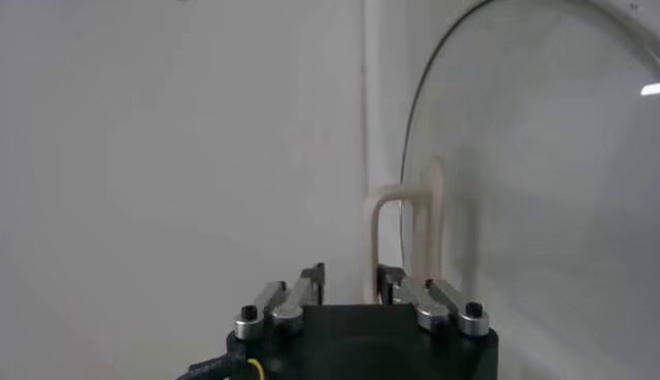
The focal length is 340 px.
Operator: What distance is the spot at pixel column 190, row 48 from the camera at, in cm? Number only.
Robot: 51.5
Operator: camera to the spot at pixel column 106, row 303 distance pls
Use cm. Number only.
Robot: 56.6
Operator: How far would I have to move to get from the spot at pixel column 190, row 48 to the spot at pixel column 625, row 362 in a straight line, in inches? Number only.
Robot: 23.0
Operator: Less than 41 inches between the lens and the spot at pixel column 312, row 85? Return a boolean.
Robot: true
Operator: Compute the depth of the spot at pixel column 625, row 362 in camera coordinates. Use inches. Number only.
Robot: 4.9
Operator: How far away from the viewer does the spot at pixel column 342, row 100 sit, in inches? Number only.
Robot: 21.7
